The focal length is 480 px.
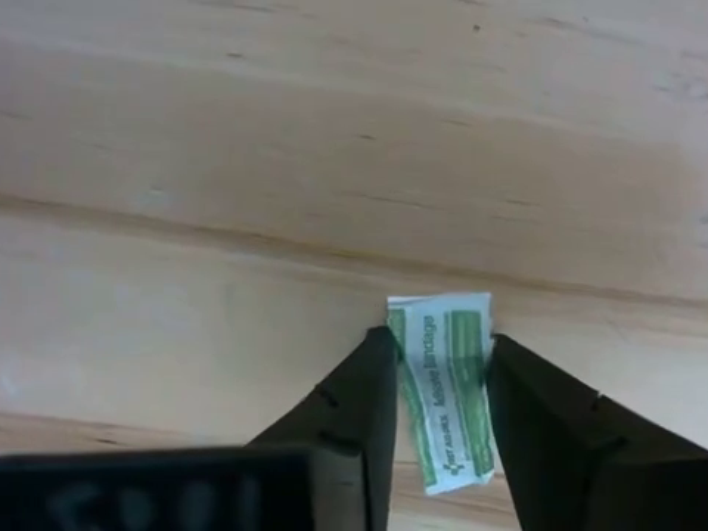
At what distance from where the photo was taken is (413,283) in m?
0.09

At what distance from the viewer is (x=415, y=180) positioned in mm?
83

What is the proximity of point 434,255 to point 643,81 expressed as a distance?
4.5cm

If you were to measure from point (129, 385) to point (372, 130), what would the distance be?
0.08 m

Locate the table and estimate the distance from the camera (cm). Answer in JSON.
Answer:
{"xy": [149, 176], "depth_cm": 9.1}

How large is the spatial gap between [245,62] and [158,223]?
0.113 ft

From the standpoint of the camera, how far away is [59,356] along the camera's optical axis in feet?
0.36

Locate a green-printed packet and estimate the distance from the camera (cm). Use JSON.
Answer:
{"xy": [443, 387], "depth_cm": 9.5}

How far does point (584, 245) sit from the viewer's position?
83 millimetres

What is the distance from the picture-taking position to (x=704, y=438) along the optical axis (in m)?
0.10

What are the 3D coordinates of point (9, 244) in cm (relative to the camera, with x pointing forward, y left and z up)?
(10.1, 6.7, 0.4)

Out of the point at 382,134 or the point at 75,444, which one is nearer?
the point at 382,134

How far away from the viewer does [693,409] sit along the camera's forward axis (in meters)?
0.09

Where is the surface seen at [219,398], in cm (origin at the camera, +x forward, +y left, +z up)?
(10.9, 3.0, -3.0)

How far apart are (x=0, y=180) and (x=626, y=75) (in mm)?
112

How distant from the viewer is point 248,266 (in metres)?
0.10

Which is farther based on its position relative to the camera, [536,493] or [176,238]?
[176,238]

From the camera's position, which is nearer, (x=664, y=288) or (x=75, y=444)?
(x=664, y=288)

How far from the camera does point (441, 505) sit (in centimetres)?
11.0
